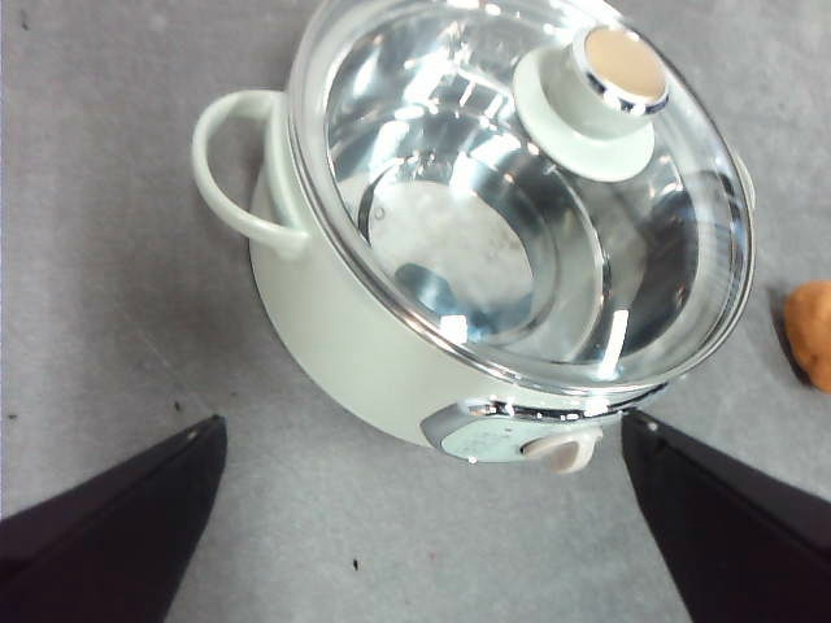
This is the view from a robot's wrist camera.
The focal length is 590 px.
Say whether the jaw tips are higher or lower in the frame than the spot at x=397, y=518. higher
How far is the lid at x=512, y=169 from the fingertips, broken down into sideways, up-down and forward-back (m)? 0.057 right, then 0.025 up, then 0.278 forward
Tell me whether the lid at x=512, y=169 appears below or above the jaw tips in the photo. above
